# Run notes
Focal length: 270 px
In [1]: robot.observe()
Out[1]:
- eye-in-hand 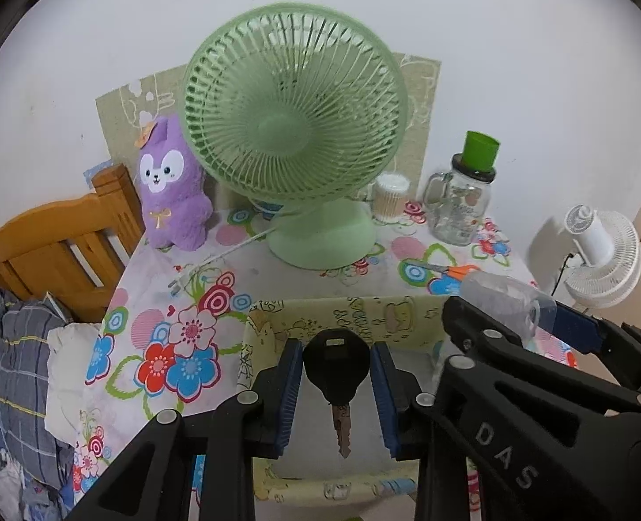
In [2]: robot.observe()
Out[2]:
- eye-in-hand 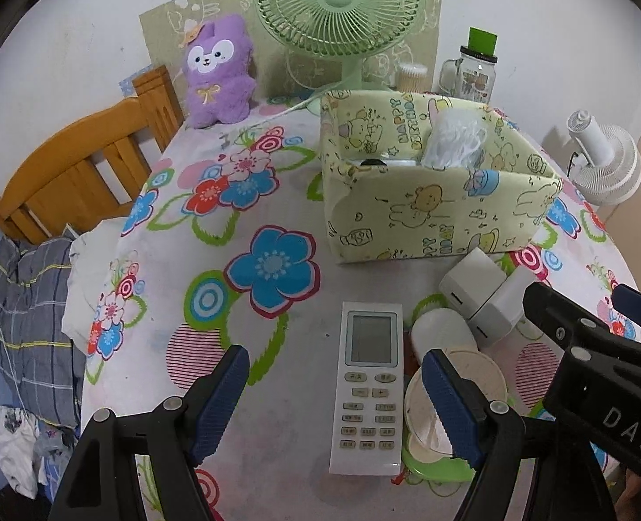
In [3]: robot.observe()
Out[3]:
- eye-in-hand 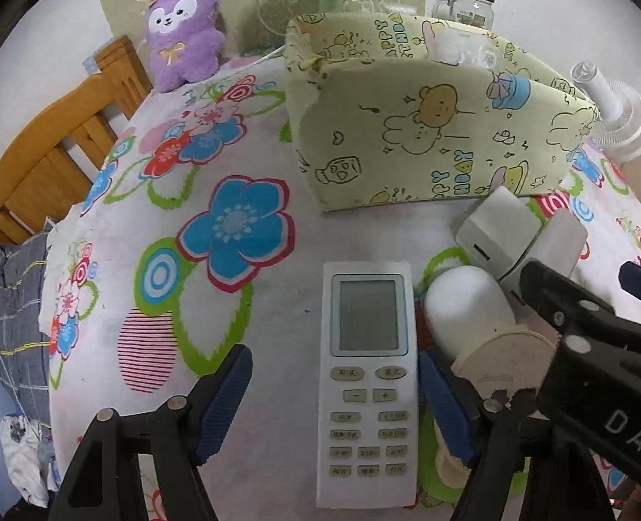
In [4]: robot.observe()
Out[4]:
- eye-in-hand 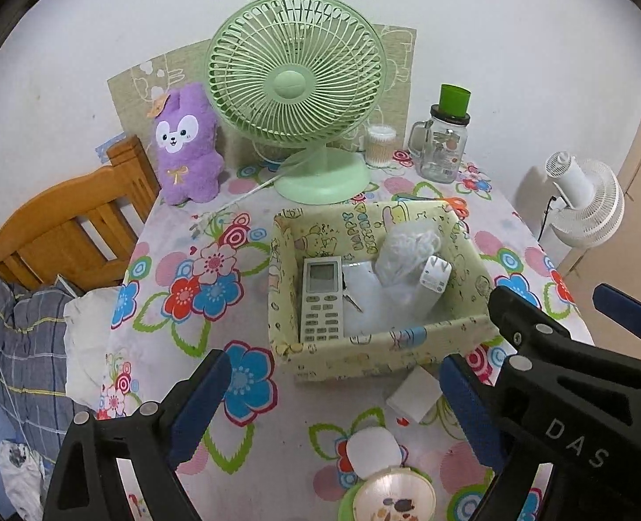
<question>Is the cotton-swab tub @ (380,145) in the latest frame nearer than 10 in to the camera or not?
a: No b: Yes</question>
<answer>a</answer>
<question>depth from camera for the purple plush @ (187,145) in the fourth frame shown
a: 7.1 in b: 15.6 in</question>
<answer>b</answer>
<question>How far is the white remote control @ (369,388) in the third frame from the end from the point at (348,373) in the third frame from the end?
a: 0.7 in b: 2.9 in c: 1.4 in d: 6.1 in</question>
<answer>a</answer>
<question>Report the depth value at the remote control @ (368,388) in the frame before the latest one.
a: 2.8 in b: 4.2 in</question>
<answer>b</answer>
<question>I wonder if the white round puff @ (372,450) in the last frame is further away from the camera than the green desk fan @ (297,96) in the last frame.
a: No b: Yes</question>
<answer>a</answer>
